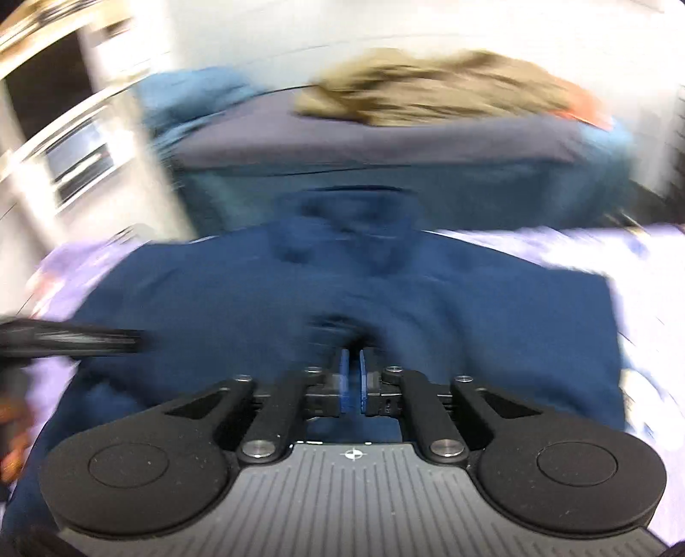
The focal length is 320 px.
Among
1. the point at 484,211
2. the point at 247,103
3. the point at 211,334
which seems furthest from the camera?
the point at 247,103

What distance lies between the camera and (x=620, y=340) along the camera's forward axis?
0.626ft

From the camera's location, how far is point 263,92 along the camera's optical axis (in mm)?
1440

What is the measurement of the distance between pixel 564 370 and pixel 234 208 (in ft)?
3.601

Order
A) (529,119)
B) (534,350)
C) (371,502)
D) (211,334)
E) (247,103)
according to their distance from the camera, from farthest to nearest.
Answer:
(247,103)
(529,119)
(211,334)
(534,350)
(371,502)

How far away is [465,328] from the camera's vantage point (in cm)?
22.8

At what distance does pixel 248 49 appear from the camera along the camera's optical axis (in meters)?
1.316

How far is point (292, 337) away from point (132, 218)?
66.1cm

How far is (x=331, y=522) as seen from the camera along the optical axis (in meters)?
0.038

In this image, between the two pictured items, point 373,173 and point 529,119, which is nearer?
point 529,119

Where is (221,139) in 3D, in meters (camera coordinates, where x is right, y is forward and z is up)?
(-0.440, 0.940, 0.459)

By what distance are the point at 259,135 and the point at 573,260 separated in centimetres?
88.2

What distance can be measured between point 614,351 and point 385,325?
193 millimetres

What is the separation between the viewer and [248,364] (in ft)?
0.809

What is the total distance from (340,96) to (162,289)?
0.742m

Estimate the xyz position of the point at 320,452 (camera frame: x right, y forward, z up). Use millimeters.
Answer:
(-6, 56, -35)

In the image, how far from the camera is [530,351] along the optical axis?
0.201m

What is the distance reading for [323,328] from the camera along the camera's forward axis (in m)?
0.258

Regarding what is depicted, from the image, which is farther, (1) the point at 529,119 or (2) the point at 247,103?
(2) the point at 247,103

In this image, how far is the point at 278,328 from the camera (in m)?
0.269

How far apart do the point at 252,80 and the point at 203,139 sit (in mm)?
749

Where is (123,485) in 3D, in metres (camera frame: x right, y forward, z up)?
(-0.040, 0.036, -0.037)

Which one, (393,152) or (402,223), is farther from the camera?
(393,152)
